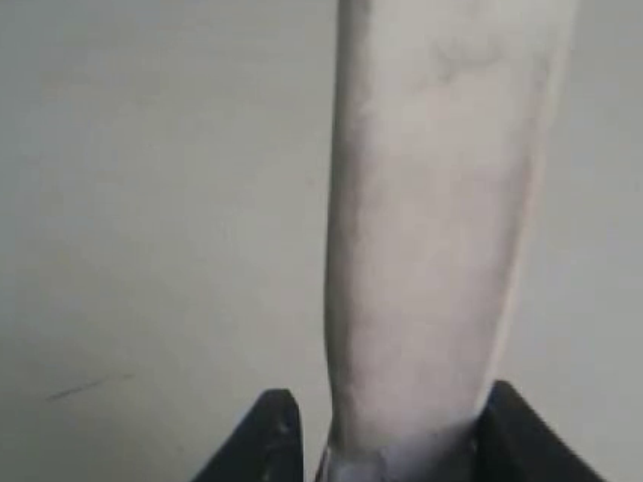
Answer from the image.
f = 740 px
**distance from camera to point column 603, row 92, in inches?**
roughly 14.8 in

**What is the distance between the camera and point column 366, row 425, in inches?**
roughly 4.2 in

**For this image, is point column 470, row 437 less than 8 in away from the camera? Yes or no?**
yes

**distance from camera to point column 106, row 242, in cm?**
roughly 49.7 cm

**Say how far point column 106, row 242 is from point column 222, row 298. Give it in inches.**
roughly 4.5 in

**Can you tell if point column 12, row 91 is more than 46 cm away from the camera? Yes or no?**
yes

